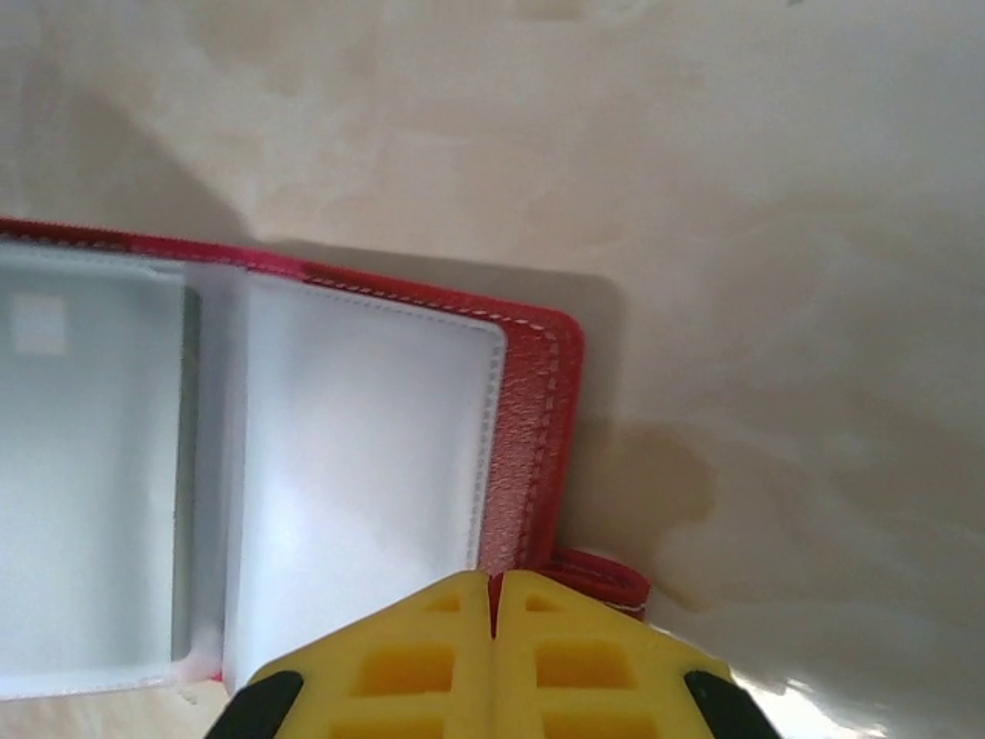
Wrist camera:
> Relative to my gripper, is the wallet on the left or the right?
Confirmed: left.
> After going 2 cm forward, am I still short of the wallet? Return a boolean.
True
